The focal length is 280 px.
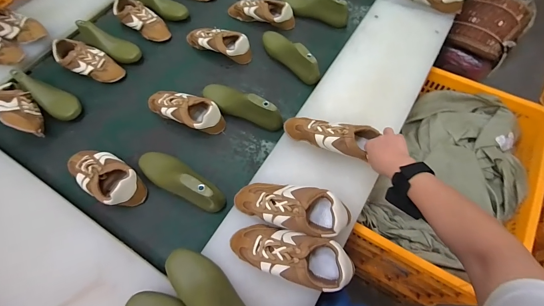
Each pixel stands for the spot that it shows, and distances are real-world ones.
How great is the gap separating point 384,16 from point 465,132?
436 millimetres

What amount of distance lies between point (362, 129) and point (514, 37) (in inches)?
37.00

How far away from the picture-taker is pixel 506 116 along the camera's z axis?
2.723 feet

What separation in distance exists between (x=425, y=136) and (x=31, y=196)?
105.5 cm

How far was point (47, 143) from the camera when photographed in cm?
76.6

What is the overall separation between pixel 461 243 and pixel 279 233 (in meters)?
0.306

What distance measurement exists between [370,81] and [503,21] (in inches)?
29.38

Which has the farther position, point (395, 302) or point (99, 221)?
point (395, 302)

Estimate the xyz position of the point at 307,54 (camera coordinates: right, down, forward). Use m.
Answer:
(0.098, -0.272, 0.768)

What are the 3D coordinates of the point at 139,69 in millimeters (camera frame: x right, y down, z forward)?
(-422, -267, 901)

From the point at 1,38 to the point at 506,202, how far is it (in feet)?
5.101

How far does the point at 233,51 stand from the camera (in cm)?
82.6

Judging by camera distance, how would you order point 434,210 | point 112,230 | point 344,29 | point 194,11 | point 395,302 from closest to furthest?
point 434,210 < point 112,230 < point 344,29 < point 194,11 < point 395,302

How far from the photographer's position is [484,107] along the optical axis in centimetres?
87.4

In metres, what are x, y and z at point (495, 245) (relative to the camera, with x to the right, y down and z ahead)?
(0.250, 0.103, 0.310)

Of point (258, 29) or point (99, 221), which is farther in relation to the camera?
point (258, 29)

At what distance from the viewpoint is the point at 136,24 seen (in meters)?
0.941

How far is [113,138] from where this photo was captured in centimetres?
78.6

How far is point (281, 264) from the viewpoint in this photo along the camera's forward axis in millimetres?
504

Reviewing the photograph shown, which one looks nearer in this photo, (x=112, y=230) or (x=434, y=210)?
(x=434, y=210)

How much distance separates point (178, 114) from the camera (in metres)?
0.732

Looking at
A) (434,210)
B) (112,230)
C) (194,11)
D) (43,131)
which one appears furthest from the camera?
(194,11)

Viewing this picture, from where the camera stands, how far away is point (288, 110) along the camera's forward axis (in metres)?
0.790
